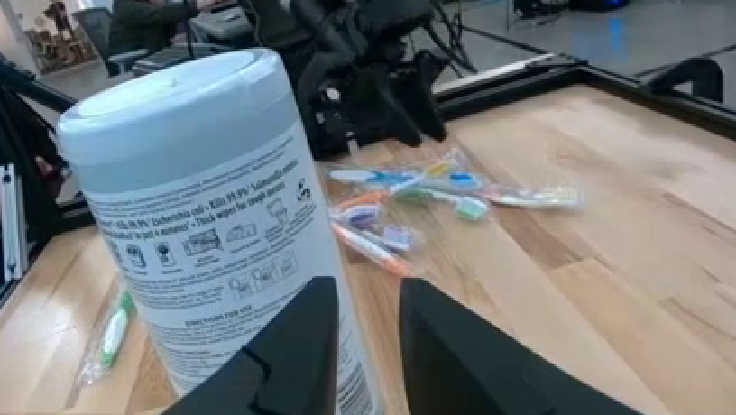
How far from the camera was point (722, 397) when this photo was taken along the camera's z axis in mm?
308

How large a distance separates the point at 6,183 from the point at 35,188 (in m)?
0.035

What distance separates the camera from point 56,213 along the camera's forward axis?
741mm

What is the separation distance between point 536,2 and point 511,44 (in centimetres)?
84.1

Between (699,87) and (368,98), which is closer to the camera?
(368,98)

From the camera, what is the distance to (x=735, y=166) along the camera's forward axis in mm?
508

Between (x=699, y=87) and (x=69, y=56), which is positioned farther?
(x=69, y=56)

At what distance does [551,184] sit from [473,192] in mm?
70

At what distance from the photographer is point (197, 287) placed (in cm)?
24.2

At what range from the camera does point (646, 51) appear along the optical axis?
3608 millimetres

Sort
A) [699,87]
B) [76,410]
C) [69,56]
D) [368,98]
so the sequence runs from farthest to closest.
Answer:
1. [69,56]
2. [699,87]
3. [368,98]
4. [76,410]

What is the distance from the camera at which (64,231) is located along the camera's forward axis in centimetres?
74.3

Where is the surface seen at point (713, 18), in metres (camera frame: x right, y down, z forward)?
(2.148, -1.180, 3.846)

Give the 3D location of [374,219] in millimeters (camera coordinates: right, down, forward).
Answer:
(5, 11, 572)

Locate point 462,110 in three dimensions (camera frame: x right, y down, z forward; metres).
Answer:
(0.122, -0.126, 0.781)

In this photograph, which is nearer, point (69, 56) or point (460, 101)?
point (460, 101)

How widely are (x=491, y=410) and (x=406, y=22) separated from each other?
0.497 metres

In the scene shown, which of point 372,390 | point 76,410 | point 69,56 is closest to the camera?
point 372,390

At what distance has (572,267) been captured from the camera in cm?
43.1

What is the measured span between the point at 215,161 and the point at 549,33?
15.475ft

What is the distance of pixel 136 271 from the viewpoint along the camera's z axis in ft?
0.805

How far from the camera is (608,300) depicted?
0.391 meters

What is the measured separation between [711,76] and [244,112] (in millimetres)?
595
